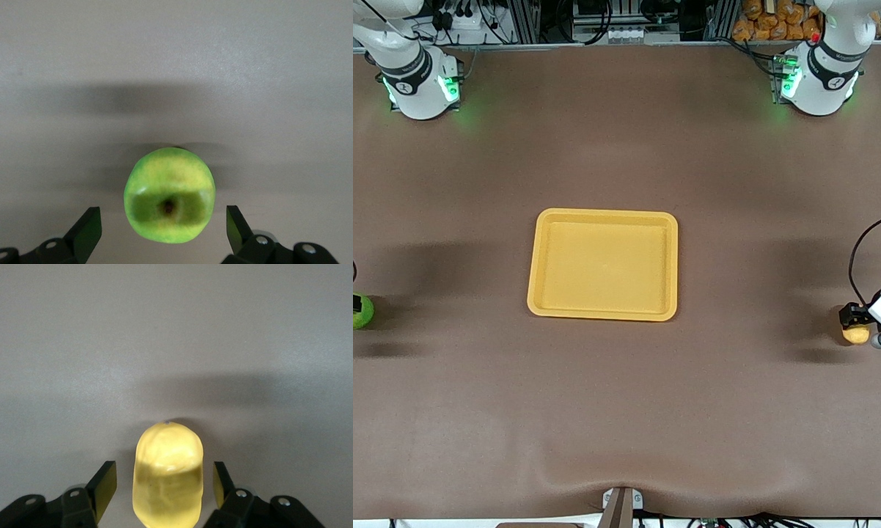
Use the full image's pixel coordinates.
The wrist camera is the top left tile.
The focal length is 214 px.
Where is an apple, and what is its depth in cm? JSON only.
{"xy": [170, 195], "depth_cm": 15.9}
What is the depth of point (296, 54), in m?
0.20
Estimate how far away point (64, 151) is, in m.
0.22
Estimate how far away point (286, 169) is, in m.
0.22
